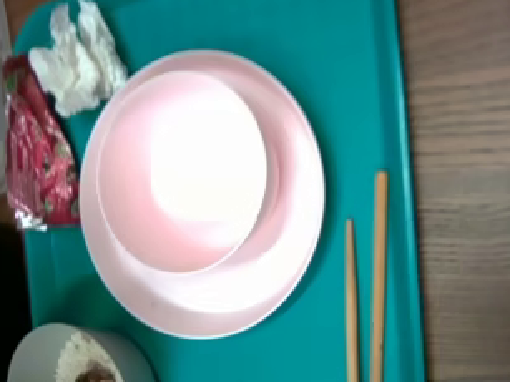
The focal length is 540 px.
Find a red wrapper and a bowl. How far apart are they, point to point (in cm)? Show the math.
Red wrapper: pixel (42, 163), depth ≈ 41.1 cm
Bowl: pixel (181, 173), depth ≈ 36.4 cm
Gap in the image plane ≈ 11.4 cm
Depth gap = 41.1 − 36.4 = 4.7 cm
Straight-line distance = √(gap in the image plane² + depth gap²) = √(11.4² + 4.7²) = 12.3 cm
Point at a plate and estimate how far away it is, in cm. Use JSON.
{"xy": [208, 304], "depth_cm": 36.4}
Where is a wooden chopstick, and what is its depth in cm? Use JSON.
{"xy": [351, 256], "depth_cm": 32.2}
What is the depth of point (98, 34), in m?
0.369
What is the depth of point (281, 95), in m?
0.313
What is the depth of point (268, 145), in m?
0.305
